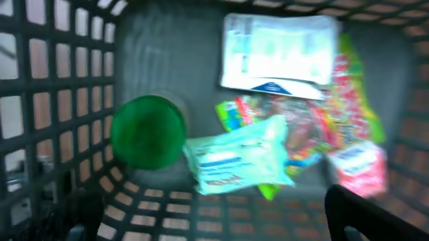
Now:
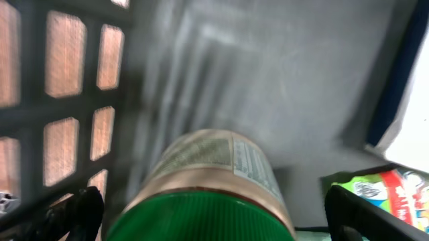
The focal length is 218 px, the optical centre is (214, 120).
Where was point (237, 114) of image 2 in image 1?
[168, 84]
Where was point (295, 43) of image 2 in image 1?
[187, 48]
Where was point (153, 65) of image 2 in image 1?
[126, 67]
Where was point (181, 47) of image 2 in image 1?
[137, 57]
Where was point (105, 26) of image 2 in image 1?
[105, 51]
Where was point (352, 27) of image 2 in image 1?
[208, 38]
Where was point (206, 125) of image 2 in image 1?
[155, 91]
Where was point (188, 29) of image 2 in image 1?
[139, 49]
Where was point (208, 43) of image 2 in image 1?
[149, 53]
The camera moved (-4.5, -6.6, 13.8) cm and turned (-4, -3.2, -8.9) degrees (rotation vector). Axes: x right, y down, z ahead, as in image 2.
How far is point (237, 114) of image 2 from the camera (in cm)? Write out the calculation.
Match in image 1: (168, 84)
Lens distortion: small
With the camera's turn undone = (168, 84) rotated by (4, 3.2, 8.9) degrees = (187, 63)
Parallax in y = 63 - 114 = -51 px
Pixels from centre = 63 - 120 = -57 px
Depth = (focal length × move down - pixels from centre × move ahead) / parallax = (218 × (-6.6) - (-57) × 13.8) / (-51) = (-1438.8 - (-786.6)) / (-51) = -652.2 / (-51) = 12.8 cm
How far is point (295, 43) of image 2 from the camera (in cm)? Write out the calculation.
Match in image 1: (187, 48)
Lens distortion: small
With the camera's turn undone = (187, 48) rotated by (4, 3.2, 8.9) degrees = (212, 29)
Parallax in x = 212 - 295 = -83 px
Pixels from centre = 212 - 214 = -2 px
Depth = (focal length × move right - pixels from centre × move ahead) / parallax = (218 × (-4.5) - (-2) × 13.8) / (-83) = (-981 - (-27.6)) / (-83) = -953.4 / (-83) = 11.5 cm
